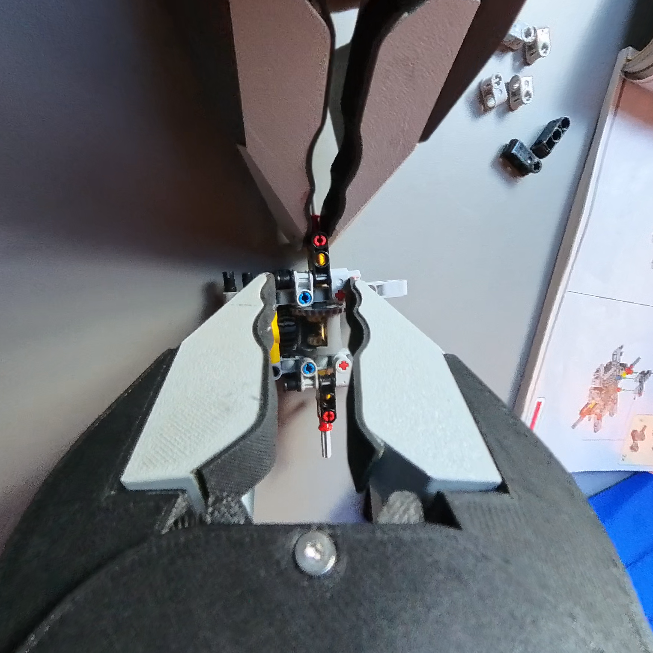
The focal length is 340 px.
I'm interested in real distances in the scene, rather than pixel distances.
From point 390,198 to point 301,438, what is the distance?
13.9 centimetres

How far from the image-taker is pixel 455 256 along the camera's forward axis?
19.9 centimetres

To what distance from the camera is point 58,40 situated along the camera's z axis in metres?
0.12

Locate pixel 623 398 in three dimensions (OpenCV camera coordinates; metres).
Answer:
(0.223, 0.054, 0.273)

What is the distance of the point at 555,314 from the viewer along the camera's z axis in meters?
0.23

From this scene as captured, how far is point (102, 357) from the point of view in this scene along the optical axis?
0.15 m

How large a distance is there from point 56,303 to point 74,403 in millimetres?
46

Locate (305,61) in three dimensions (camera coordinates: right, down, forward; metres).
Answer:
(-0.006, -0.071, 0.089)

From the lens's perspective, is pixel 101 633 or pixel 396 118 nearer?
pixel 101 633

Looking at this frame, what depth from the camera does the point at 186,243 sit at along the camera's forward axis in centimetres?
15.2

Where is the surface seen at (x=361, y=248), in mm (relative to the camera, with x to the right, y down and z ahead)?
(18, -41, 180)

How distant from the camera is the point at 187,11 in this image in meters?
0.08

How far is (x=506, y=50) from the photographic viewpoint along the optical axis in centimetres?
17.8

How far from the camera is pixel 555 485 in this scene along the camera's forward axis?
0.07 meters

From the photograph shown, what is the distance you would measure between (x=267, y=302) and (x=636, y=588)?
29.0cm

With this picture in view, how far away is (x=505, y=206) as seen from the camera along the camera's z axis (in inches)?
7.95

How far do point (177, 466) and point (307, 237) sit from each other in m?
0.11

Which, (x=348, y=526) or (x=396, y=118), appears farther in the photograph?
(x=396, y=118)

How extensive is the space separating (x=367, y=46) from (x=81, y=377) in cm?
16.8

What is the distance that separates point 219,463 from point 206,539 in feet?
0.05

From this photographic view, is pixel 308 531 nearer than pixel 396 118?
Yes
